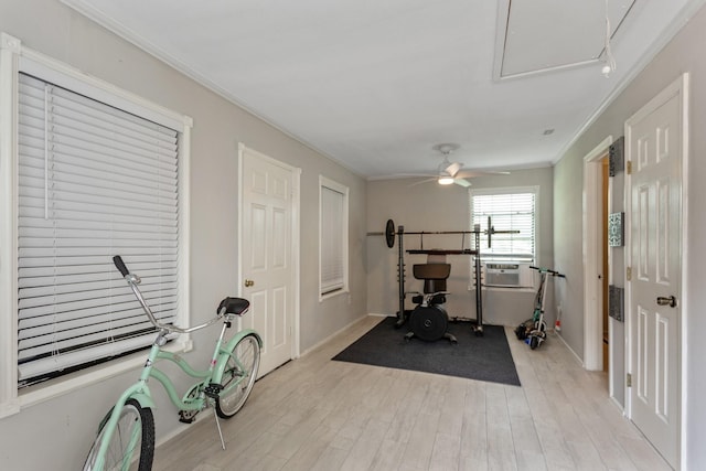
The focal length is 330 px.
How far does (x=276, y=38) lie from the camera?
1993 millimetres

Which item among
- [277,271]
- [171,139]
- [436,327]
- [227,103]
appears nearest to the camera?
[171,139]

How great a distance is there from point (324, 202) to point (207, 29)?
9.56 feet

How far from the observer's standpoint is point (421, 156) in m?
4.65

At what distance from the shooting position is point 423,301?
471cm

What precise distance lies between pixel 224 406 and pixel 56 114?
214cm

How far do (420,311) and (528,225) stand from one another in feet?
7.91

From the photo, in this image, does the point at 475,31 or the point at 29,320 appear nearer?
the point at 29,320

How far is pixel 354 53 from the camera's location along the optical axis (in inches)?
84.5

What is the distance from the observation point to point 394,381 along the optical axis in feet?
10.5

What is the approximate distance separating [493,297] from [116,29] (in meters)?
5.56

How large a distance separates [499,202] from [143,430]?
5381 mm

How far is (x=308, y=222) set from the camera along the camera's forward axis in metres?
4.09

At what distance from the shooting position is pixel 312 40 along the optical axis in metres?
2.01

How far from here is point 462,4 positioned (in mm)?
1702

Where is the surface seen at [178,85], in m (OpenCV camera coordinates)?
(-1.23, -1.05, 2.32)

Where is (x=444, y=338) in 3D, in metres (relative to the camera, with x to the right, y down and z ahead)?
(1.26, 1.42, 4.58)

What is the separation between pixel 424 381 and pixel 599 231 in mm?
2392

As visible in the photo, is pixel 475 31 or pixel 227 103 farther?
pixel 227 103

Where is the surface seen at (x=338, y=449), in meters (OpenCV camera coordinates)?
(-0.10, 1.39, 2.14)

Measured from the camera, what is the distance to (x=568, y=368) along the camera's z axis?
3432 mm

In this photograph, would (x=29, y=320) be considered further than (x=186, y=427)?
No

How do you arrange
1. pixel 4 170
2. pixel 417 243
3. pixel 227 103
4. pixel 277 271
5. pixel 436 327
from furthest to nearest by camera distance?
pixel 417 243
pixel 436 327
pixel 277 271
pixel 227 103
pixel 4 170
